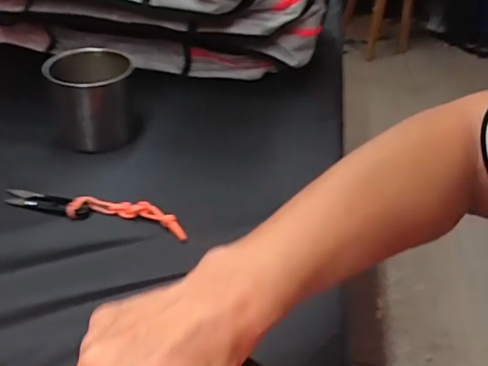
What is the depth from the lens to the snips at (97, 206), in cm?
49.1
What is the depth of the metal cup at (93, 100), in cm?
60.0
